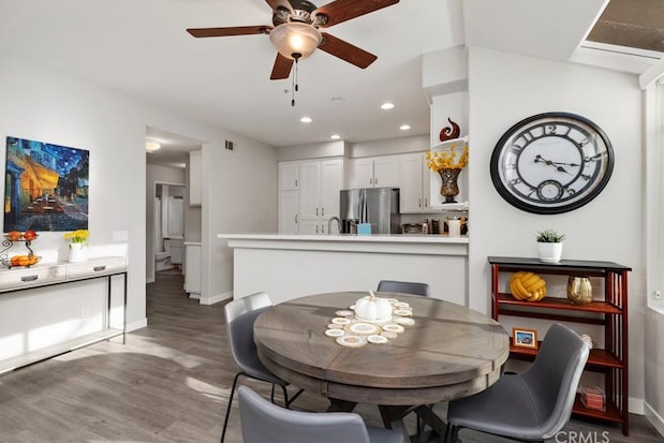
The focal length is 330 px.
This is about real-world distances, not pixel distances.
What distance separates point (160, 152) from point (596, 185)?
237 inches

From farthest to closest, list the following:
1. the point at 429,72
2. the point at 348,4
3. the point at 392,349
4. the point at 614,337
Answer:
the point at 429,72
the point at 614,337
the point at 348,4
the point at 392,349

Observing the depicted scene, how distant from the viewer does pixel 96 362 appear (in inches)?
115

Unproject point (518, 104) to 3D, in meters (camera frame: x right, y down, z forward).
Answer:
(1.35, -0.85, 2.39)

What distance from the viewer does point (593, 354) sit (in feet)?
6.82

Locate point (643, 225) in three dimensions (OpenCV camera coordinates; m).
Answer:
(2.01, 0.03, 2.12)

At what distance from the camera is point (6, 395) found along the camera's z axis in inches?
93.0

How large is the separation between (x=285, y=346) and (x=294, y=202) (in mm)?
5272

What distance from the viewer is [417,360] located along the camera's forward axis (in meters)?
1.18

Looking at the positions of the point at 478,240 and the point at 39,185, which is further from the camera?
the point at 39,185

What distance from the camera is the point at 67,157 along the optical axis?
10.5ft

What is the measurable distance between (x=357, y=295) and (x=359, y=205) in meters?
3.51

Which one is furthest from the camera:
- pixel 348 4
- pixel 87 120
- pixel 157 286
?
pixel 157 286

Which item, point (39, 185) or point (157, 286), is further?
point (157, 286)

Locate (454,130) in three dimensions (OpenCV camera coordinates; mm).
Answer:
(1057, -789, 2847)

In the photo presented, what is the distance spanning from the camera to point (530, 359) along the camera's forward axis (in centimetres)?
231

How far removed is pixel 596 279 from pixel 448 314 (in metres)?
1.28

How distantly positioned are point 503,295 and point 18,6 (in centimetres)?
387

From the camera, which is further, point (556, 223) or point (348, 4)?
point (556, 223)

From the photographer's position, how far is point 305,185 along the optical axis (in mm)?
6363

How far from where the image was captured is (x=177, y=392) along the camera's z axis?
2406mm

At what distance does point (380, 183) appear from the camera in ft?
19.7

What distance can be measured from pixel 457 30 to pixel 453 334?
7.17 feet
